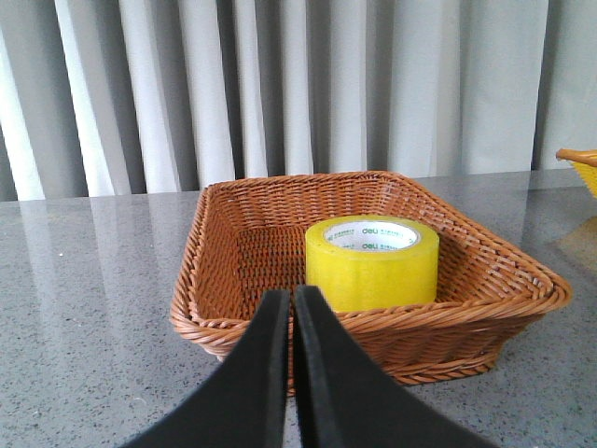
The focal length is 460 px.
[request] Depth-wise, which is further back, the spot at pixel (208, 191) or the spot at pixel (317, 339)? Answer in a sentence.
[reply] From the camera's viewpoint, the farther of the spot at pixel (208, 191) and the spot at pixel (317, 339) is the spot at pixel (208, 191).
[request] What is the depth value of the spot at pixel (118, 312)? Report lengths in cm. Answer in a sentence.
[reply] From where the picture was taken, the spot at pixel (118, 312) is about 39.5 cm away.
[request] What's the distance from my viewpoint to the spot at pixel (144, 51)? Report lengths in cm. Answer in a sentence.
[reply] In this image, the depth of the spot at pixel (144, 51) is roughly 68.6 cm.
